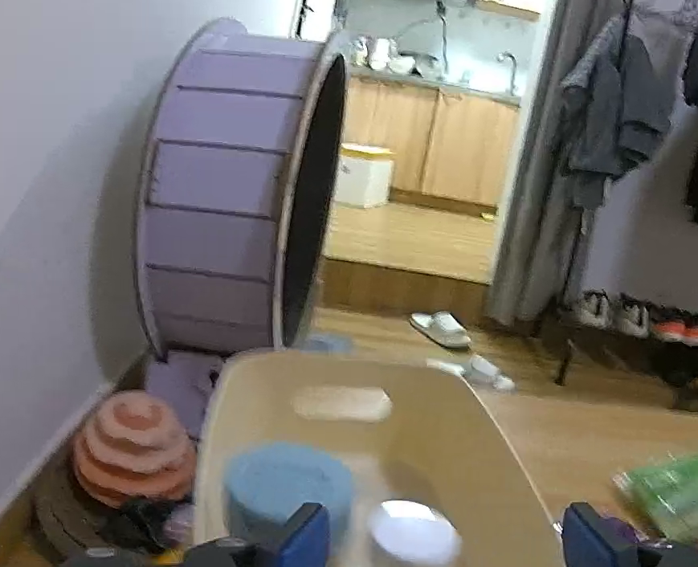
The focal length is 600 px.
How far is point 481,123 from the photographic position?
3423mm

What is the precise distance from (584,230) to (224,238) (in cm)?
126.3

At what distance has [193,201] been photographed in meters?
1.026

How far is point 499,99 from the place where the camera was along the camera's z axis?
3.389 m

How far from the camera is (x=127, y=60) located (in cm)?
108.4

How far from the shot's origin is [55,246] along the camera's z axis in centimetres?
96.8

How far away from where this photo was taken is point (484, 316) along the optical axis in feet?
7.142

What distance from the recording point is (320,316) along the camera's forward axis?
2.111 metres

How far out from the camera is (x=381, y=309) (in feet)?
7.350

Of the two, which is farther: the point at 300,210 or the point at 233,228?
the point at 300,210

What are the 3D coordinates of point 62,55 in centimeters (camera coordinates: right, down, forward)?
(-48.0, -38.6, 85.5)

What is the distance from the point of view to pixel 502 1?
3407 mm

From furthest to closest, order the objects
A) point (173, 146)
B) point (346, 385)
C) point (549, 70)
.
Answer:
1. point (549, 70)
2. point (173, 146)
3. point (346, 385)

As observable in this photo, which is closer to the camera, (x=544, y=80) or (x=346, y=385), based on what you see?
(x=346, y=385)

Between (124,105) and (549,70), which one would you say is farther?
(549,70)

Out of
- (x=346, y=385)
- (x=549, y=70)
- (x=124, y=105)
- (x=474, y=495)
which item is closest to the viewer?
(x=474, y=495)

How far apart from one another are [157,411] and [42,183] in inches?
17.22

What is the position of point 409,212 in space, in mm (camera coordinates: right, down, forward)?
(330, -401, 3346)

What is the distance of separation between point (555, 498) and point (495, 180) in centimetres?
330.4

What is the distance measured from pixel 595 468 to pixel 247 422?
0.246 meters

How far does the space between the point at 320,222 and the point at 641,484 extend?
147.1 cm

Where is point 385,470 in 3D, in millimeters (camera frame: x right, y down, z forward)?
(21, 114, 356)

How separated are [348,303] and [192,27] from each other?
1.207 m
